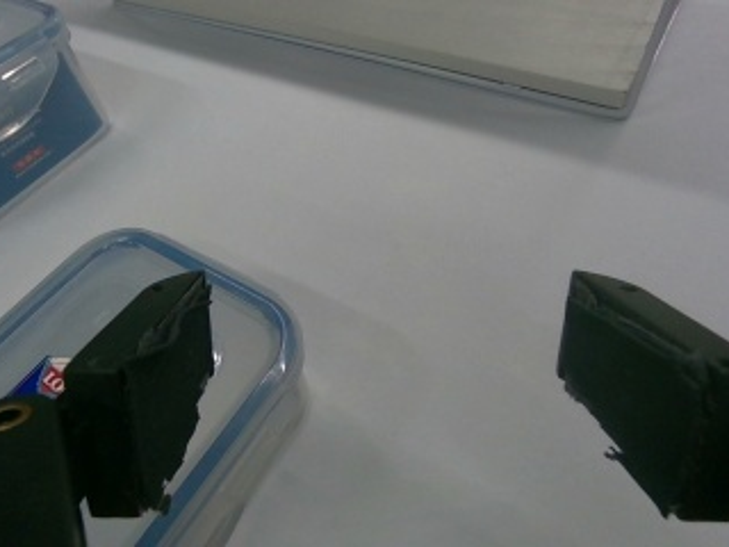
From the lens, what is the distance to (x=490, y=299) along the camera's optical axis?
199 mm

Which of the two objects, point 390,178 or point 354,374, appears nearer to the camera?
point 354,374

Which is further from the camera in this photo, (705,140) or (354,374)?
(705,140)

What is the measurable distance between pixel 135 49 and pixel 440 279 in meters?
0.290

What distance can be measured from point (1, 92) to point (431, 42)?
0.736 ft

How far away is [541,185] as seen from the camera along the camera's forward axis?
0.761ft

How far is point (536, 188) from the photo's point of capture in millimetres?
232

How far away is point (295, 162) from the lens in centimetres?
25.8

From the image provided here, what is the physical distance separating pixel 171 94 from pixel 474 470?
0.279 m

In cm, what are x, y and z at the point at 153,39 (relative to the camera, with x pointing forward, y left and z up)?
(35.1, 15.3, 17.0)

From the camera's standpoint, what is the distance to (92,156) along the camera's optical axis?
10.95 inches

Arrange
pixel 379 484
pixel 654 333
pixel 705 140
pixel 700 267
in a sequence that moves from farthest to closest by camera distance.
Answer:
pixel 705 140 > pixel 700 267 > pixel 379 484 > pixel 654 333

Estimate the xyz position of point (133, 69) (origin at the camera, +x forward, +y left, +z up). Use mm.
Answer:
(330, 158, 140)

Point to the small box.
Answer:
(33, 386)

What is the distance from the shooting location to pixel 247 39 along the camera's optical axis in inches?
13.21

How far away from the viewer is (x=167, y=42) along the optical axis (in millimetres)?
346

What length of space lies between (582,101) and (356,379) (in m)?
0.184

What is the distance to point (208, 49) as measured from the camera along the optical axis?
33.5 centimetres
